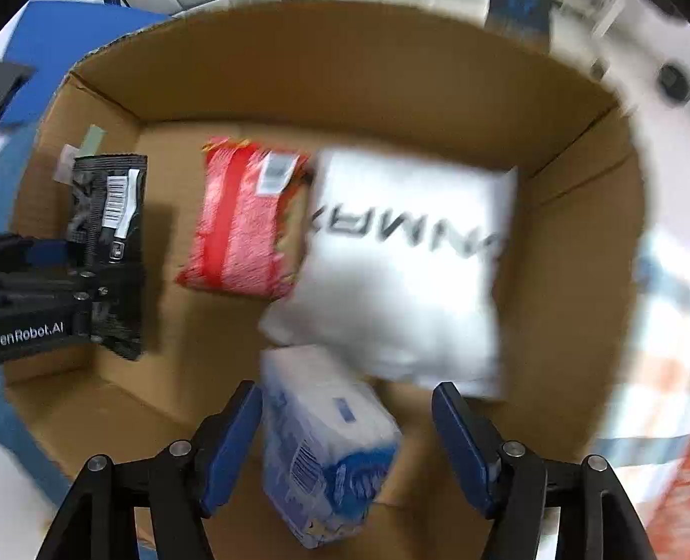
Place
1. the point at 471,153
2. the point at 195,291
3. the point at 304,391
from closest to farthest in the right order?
the point at 304,391
the point at 471,153
the point at 195,291

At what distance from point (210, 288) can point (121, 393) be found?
0.143 metres

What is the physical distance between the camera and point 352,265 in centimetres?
12.3

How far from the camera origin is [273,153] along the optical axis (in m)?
0.167

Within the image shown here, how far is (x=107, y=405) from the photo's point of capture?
0.174m

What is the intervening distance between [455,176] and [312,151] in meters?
0.095

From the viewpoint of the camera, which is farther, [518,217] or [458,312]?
[518,217]

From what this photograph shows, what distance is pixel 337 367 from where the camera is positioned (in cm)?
12.3

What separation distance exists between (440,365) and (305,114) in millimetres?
156

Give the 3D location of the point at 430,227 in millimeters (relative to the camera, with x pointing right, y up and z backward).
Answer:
(33, 21, -117)

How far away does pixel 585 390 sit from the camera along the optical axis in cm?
7.0

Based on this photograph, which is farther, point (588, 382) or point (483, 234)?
point (483, 234)

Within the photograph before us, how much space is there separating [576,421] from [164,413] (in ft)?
0.853

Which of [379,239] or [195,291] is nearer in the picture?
[379,239]

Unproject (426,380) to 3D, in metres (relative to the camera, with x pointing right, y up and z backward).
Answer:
(0.036, -0.044, -0.129)

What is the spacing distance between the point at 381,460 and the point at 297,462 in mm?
32

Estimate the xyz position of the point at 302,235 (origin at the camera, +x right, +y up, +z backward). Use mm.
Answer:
(-25, 27, -183)

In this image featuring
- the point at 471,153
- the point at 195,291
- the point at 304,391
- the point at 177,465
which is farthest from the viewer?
the point at 195,291

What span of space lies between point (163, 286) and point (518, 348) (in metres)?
0.227

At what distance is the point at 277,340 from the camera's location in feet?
0.506

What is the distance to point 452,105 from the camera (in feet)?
0.392

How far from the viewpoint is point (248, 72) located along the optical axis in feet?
0.423

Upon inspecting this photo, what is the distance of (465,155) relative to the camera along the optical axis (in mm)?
159
